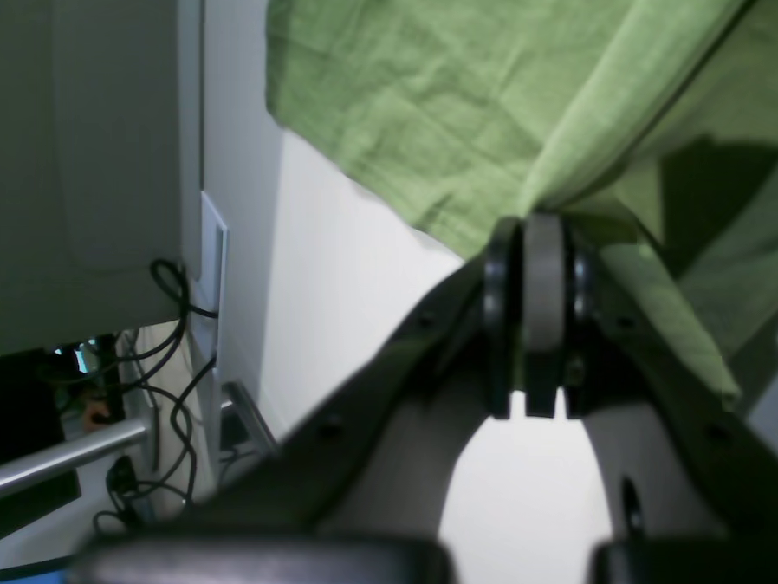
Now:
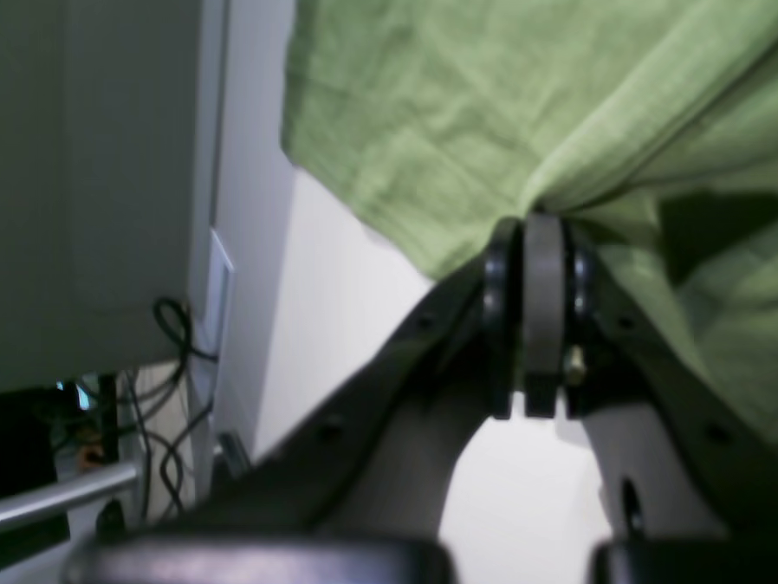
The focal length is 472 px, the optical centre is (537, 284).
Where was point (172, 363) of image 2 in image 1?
[172, 322]
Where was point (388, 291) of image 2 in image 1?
[379, 245]
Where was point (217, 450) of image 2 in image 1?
[226, 404]
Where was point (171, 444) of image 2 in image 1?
[177, 398]
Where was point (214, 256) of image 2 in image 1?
[206, 216]
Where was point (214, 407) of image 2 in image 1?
[217, 361]
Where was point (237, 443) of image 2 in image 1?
[243, 391]
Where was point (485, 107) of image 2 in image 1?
[459, 68]
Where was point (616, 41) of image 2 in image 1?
[572, 6]
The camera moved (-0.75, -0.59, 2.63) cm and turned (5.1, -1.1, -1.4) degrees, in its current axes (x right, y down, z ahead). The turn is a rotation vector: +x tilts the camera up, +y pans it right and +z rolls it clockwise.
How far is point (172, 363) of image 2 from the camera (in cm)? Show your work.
Same point in image 1: (172, 322)
Lens distortion: small
Without the rotation = (172, 322) rotated by (-5.1, 1.1, 1.4) degrees = (181, 355)
Disparity in x = 181 - 172 = 9 px, too small to triangulate
Depth by eye ~ 60.9 cm
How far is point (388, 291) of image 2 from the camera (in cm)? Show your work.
Same point in image 1: (379, 245)
Lens distortion: small
Without the rotation = (379, 245) rotated by (-5.1, 1.1, 1.4) degrees = (390, 284)
Disparity in y = 284 - 291 = -7 px, too small to triangulate
Depth by eye ~ 27.4 cm
